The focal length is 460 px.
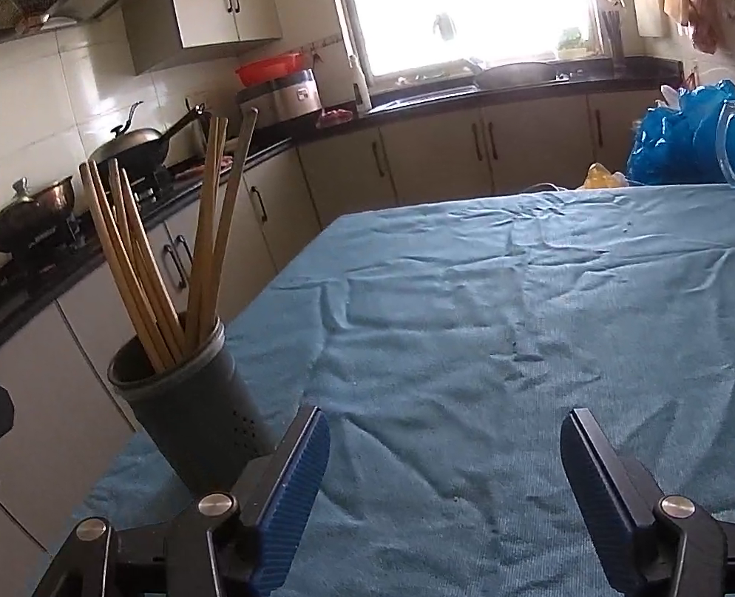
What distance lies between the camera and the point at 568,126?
1.304m

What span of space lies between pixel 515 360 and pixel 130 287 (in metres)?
0.271

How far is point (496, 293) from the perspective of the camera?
397 millimetres

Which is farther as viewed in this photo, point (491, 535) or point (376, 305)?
point (376, 305)

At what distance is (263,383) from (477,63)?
5.601 feet

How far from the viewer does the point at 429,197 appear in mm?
1621

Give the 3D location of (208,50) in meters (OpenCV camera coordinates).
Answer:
(-0.722, -1.041, 1.661)

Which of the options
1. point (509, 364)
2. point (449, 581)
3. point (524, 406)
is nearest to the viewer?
point (449, 581)

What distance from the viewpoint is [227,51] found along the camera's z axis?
1.846 metres

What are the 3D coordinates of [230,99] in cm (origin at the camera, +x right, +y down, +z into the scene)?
(-71.9, -97.9, 205.6)

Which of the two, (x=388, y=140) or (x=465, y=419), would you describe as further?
(x=388, y=140)

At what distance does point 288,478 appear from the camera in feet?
0.290

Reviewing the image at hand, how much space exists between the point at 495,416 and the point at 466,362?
0.201ft

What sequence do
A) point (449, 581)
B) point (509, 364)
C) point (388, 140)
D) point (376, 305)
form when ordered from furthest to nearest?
point (388, 140) > point (376, 305) > point (509, 364) > point (449, 581)

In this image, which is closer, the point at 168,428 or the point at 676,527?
the point at 676,527

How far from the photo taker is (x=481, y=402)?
0.286 m

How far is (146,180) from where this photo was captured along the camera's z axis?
127.3cm

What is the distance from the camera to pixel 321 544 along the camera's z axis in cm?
22.0

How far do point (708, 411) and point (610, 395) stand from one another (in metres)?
0.066

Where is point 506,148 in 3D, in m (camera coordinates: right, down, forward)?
(0.459, -0.511, 1.424)

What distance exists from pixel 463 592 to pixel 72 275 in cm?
98.7

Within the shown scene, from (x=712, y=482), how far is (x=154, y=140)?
4.748 feet

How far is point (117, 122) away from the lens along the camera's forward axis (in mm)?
1489
